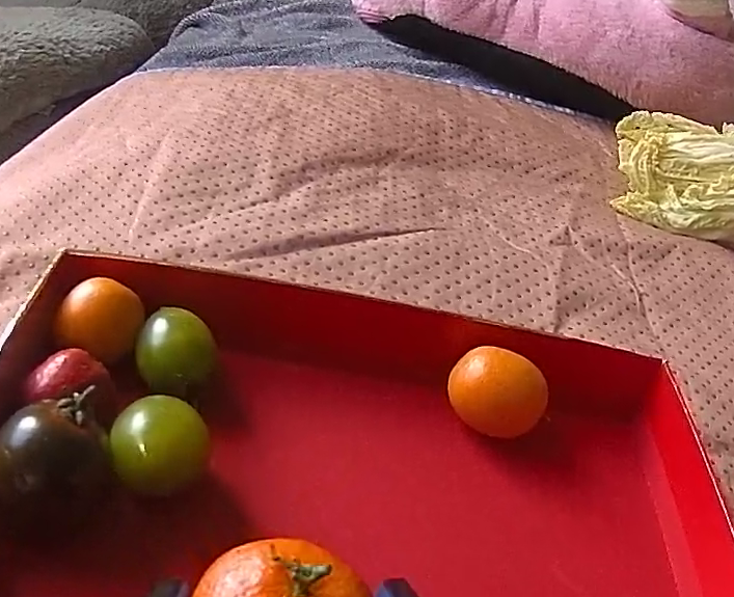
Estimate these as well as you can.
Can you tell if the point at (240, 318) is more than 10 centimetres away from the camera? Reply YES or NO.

YES

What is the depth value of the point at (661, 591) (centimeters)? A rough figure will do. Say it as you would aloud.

Twenty-four centimetres

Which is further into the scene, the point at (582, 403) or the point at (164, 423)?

The point at (582, 403)

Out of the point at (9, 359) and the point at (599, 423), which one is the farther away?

The point at (599, 423)

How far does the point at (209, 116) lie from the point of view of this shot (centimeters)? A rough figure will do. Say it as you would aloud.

Forty-three centimetres

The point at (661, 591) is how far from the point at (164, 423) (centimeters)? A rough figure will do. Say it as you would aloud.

Seventeen centimetres

